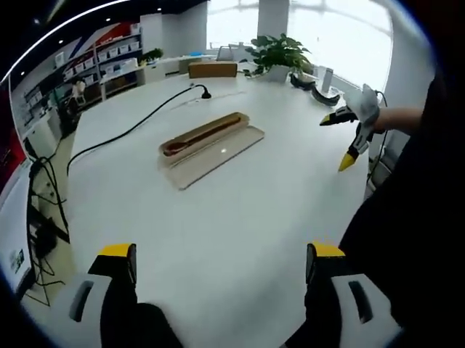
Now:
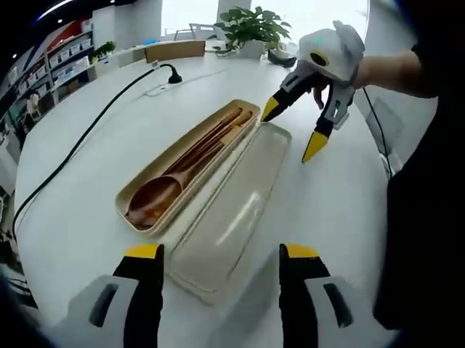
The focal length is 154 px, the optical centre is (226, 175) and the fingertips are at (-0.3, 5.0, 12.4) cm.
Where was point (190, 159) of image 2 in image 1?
[201, 137]
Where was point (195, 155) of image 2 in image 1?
[205, 136]
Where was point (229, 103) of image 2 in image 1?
[232, 113]
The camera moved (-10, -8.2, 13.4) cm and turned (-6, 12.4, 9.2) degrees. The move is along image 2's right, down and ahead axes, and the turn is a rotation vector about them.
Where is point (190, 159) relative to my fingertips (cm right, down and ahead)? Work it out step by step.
Match in image 1: (201, 137)
Lens distortion: small
With the camera's turn undone = (201, 137) rotated by (6, -12.4, -9.2) degrees = (156, 124)
Disparity in y = 124 − 159 = -35 px
Pixels from centre = 124 − 175 = -51 px
Depth = (focal length × move down − pixels from centre × move ahead) ÷ disparity = (154 × (-8.2) − (-51) × 13.4) ÷ (-35) = (-1262.8 − (-683.4)) ÷ (-35) = -579.4 ÷ (-35) = 16.6 cm
Right of the camera = (x − centre x) × depth ÷ focal length = (190 − 226) × 16.6 ÷ 154 = -3.9 cm
Down from the camera = (y − centre y) × depth ÷ focal length = (159 − 175) × 16.6 ÷ 154 = -1.7 cm
Offset = (right, down, depth) − fingertips = (-3.9, -1.7, 16.6) − (-0.3, 5.0, 12.4) = (-3.6, -6.7, 4.2) cm
Between the fingers? no
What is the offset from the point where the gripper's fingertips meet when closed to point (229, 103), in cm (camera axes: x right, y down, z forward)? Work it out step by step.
Match in image 1: (232, 113)
Lens distortion: small
With the camera's turn undone = (232, 113) rotated by (6, -12.4, -9.2) degrees = (186, 94)
Disparity in x = 186 − 229 = -43 px
Pixels from centre = 186 − 226 = -40 px
Depth = (focal length × move right − pixels from centre × move ahead) ÷ disparity = (154 × (-10) − (-40) × 13.4) ÷ (-43) = (-1540 − (-536)) ÷ (-43) = -1004 ÷ (-43) = 23.3 cm
Right of the camera ≈ 0.4 cm
Down from the camera ≈ -11.9 cm
Offset = (right, down, depth) − fingertips = (0.4, -11.9, 23.3) − (-0.3, 5.0, 12.4) = (0.7, -16.9, 10.9) cm
Between the fingers? no
